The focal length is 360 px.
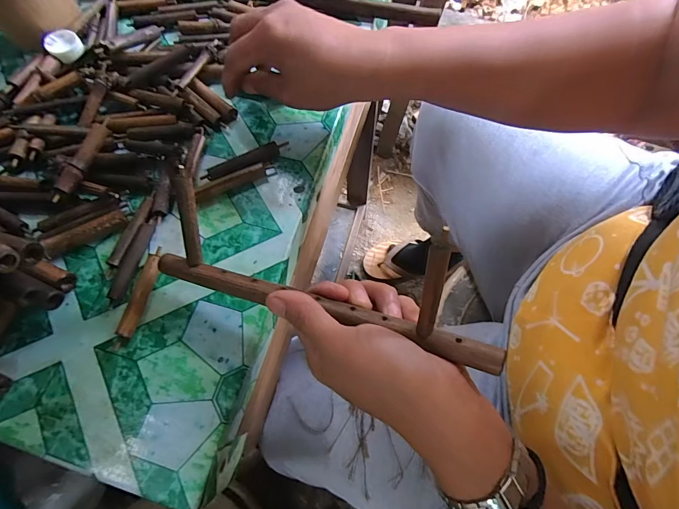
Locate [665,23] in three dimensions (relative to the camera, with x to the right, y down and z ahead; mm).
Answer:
(221, -157, 246)

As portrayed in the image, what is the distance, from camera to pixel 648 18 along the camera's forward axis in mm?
250

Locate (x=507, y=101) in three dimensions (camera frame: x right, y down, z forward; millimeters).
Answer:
(130, -118, 281)

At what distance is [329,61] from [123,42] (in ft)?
0.73

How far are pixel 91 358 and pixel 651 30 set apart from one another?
45.3 cm

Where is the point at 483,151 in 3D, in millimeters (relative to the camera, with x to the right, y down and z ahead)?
(166, -119, 419)

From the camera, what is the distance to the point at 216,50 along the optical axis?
35.1 centimetres

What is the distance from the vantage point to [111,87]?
334 millimetres

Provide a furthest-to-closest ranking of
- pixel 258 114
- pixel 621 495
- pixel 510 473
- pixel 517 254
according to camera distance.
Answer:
pixel 517 254 → pixel 258 114 → pixel 621 495 → pixel 510 473

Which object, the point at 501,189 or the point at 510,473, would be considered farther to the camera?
the point at 501,189

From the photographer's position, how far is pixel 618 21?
25.4 cm

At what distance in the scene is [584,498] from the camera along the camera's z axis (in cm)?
24.7

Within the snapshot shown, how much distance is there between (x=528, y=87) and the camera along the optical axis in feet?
0.88

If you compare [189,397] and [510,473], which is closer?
[510,473]

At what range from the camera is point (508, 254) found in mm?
398

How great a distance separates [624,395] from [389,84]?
10.20 inches

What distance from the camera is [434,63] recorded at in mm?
260

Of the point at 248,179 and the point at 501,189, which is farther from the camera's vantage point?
the point at 501,189

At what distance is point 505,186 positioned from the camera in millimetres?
403

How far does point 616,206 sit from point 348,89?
28.8 cm

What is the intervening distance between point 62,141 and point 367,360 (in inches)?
12.95

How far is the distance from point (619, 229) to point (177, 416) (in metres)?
0.38

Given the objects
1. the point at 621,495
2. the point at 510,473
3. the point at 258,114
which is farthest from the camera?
the point at 258,114
